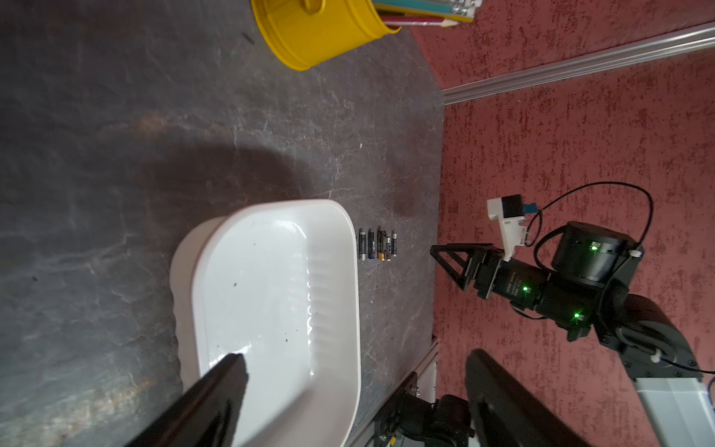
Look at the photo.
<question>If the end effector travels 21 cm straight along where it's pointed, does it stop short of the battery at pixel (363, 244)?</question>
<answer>yes</answer>
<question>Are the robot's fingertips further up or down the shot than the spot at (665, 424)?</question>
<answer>up</answer>
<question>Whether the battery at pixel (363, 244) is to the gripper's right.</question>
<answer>yes</answer>
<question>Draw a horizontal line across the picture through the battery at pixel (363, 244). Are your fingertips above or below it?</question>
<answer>below</answer>
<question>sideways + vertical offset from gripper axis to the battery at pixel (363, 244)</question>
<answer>right 1.4 cm; down 12.2 cm</answer>
